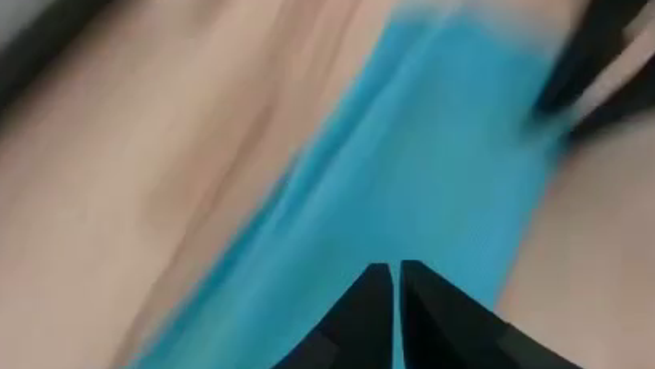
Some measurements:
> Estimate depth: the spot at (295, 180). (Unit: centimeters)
21.2 cm
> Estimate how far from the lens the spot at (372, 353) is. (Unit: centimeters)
6.5 cm
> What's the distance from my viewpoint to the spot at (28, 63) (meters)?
0.226 m
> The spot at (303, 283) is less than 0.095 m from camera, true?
No
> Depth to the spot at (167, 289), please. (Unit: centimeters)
18.3 cm
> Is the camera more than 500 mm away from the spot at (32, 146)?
No
